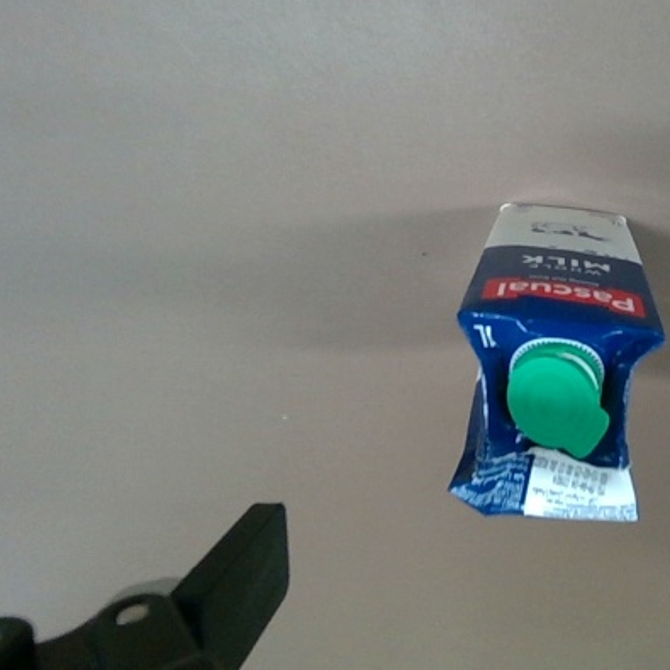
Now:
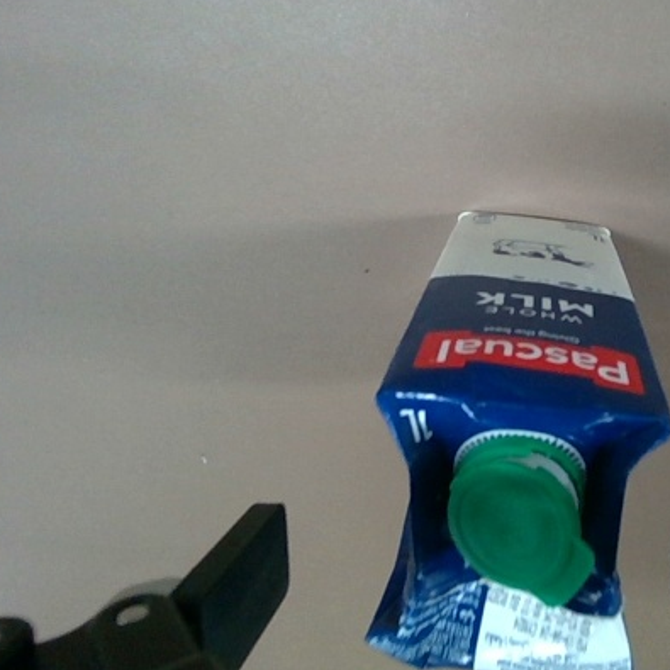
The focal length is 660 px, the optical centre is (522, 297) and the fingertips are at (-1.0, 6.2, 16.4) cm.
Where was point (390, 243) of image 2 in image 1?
[444, 230]
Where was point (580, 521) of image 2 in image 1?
[599, 398]
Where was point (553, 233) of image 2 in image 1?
[579, 218]
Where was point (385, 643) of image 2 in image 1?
[462, 491]
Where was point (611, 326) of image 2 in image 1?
[623, 278]
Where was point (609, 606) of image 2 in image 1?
[620, 463]
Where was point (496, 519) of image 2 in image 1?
[540, 397]
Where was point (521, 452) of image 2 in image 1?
[558, 352]
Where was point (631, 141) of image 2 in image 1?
[643, 144]
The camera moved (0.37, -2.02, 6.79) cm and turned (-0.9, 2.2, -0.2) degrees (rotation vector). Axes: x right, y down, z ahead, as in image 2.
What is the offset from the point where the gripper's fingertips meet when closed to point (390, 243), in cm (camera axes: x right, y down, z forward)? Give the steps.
In image 1: (444, 230)
Lens distortion: small
With the camera's turn undone = (444, 230) rotated by (0.9, -2.2, 0.2) degrees = (418, 219)
Shift in x = 418 − 390 = 28 px
Pixels from centre = 418 − 522 = -104 px
Depth = (focal length × move right − pixels from centre × move ahead) ÷ shift = (660 × 0.37 − (-104) × 6.79) ÷ 28 = (244.2 − (-706.16)) ÷ 28 = 950.36 ÷ 28 = 33.9 cm
Right of the camera = (x − centre x) × depth ÷ focal length = (390 − 522) × 33.9 ÷ 660 = -6.8 cm
Down from the camera = (y − centre y) × depth ÷ focal length = (243 − 297) × 33.9 ÷ 660 = -2.8 cm
Offset = (right, down, depth) − fingertips = (-6.8, -2.8, 33.9) − (-1.0, 6.2, 16.4) = (-5.8, -9.0, 17.5) cm
If I closed now, would that point be between the fingertips? no
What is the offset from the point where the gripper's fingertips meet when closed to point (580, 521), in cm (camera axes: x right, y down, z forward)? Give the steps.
In image 1: (599, 398)
Lens distortion: small
With the camera's turn undone = (599, 398) rotated by (0.9, -2.2, 0.2) degrees = (573, 387)
Shift in y = 387 − 521 = -134 px
Pixels from centre = 387 − 297 = 90 px
Depth = (focal length × move down − pixels from centre × move ahead) ÷ shift = (660 × (-2.02) − 90 × 6.79) ÷ (-134) = (-1333.2 − 611.1) ÷ (-134) = -1944.3 ÷ (-134) = 14.5 cm
Right of the camera = (x − centre x) × depth ÷ focal length = (580 − 522) × 14.5 ÷ 660 = 1.3 cm
Down from the camera = (y − centre y) × depth ÷ focal length = (521 − 297) × 14.5 ÷ 660 = 4.9 cm
Offset = (right, down, depth) − fingertips = (1.3, 4.9, 14.5) − (-1.0, 6.2, 16.4) = (2.3, -1.3, -1.9) cm
If I closed now, would that point be between the fingertips? maybe
